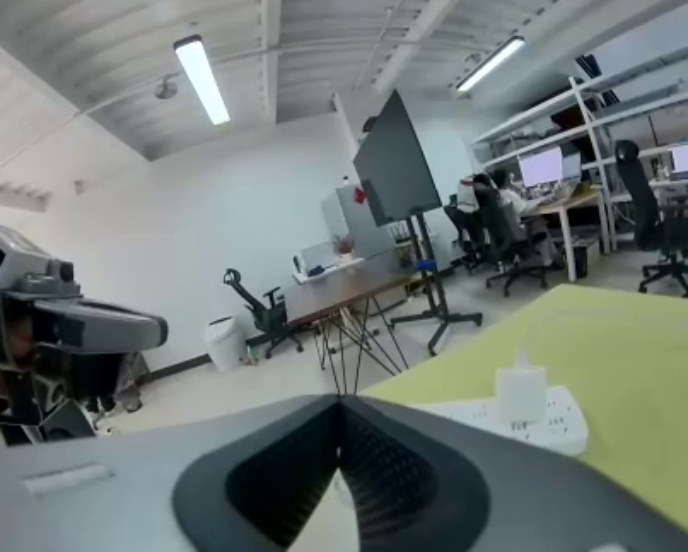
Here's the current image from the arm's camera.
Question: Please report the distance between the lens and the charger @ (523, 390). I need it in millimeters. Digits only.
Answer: 228

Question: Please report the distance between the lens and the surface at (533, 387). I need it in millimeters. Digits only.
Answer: 224

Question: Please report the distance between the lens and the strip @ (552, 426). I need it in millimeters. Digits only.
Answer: 206

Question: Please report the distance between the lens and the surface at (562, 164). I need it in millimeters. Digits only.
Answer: 2018

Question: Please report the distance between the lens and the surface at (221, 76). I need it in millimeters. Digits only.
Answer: 1945

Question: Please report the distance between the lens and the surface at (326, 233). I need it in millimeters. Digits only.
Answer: 3161

